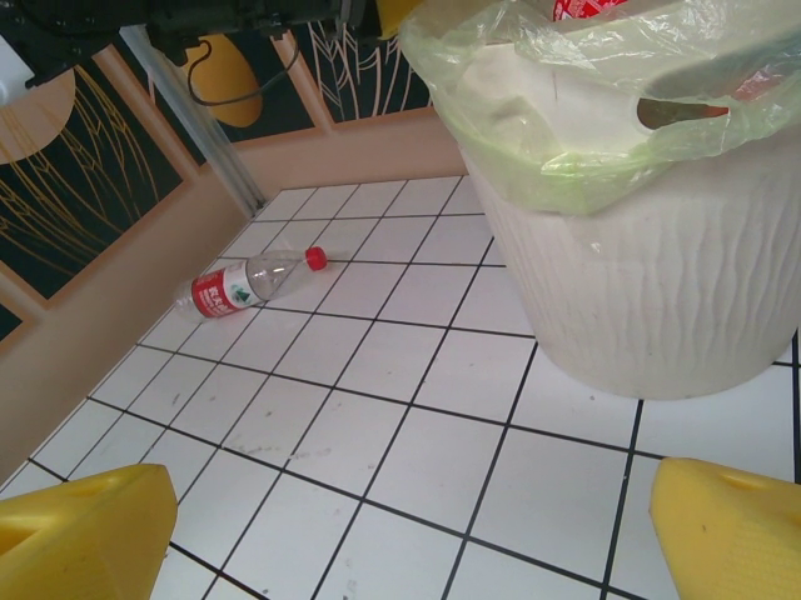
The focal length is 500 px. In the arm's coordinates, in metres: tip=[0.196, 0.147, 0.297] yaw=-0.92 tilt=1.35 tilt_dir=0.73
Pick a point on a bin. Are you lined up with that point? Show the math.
Bin: at (651, 275)
Spot straight below the gripper: below the picture
Offset right in the picture ≈ 0.107 m
Offset up in the picture ≈ 0.194 m
Picture right, in the arm's axes = (cos(yaw), sin(yaw)) = (cos(-0.92), sin(-0.92)) = (0.606, -0.796)
Picture up, in the arm's axes = (-sin(yaw), cos(yaw)) = (0.796, 0.606)
Move = offset right * picture right + offset up * picture up = 0.107 * (0.606, -0.796) + 0.194 * (0.796, 0.606) = (0.219, 0.032) m
Target = tip + move = (0.196, 0.147) + (0.219, 0.032) = (0.415, 0.179) m
Distance to move = sqrt(0.219^2 + 0.032^2) = 0.221 m
Lined up (within 0.02 m)? 0.221 >= 0.02, so no
